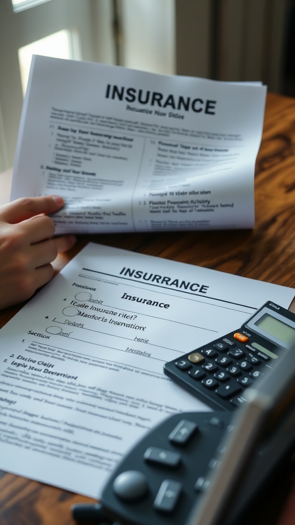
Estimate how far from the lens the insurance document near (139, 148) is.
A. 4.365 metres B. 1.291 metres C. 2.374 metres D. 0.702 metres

D

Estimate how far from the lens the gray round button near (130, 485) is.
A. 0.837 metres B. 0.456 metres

B

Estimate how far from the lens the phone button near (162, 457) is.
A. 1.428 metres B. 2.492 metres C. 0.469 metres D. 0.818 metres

C

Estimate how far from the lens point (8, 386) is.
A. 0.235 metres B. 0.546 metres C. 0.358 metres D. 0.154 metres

B

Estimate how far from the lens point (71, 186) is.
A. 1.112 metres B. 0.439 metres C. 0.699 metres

C

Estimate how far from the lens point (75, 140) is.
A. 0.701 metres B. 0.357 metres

A

